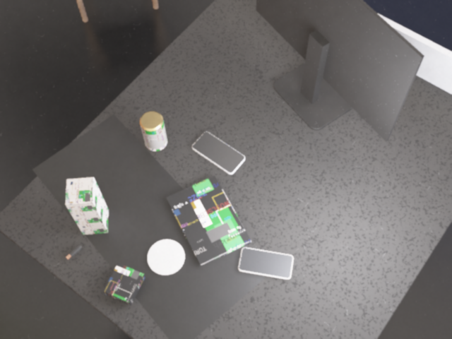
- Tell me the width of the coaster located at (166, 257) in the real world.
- About 10 centimetres.
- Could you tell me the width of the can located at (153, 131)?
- About 6 centimetres.
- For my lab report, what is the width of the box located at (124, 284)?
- About 8 centimetres.
